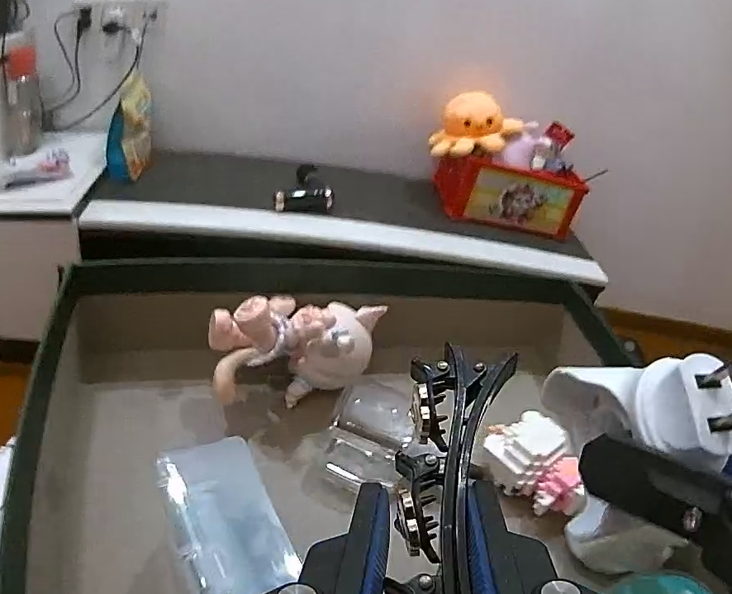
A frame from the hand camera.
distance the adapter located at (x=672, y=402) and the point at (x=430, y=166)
49.7 inches
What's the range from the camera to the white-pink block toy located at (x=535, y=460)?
8.3 inches
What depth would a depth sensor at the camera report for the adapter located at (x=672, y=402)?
4.4 inches
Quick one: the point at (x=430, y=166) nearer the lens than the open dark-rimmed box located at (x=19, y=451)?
No
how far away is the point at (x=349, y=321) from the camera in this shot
9.1 inches
